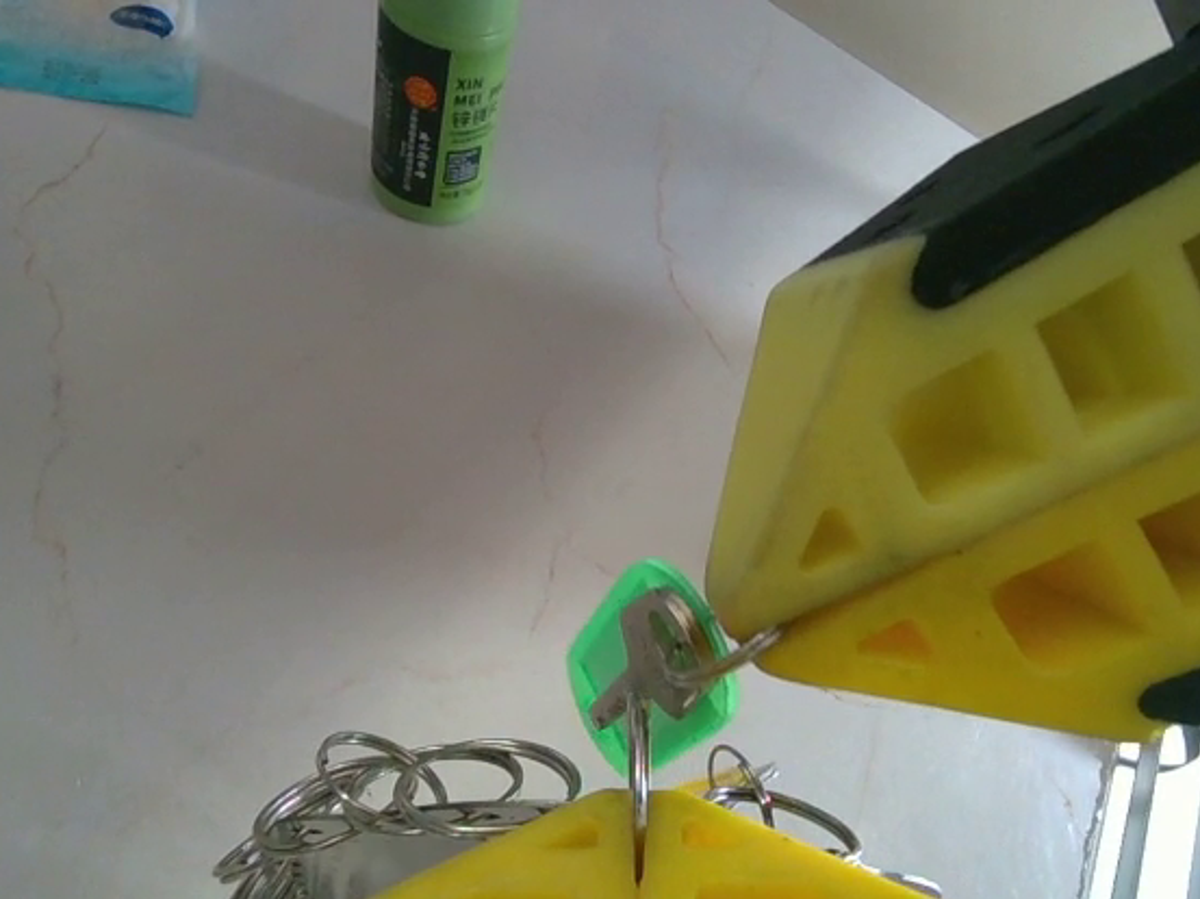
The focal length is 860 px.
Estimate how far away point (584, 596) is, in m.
0.308
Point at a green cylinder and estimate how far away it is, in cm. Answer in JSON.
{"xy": [441, 48], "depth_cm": 30.8}
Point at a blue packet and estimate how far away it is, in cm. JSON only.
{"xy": [113, 53], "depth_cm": 36.2}
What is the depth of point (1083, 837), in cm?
32.0
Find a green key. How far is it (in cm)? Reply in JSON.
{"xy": [654, 628], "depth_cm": 9.5}
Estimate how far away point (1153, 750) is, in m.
0.352
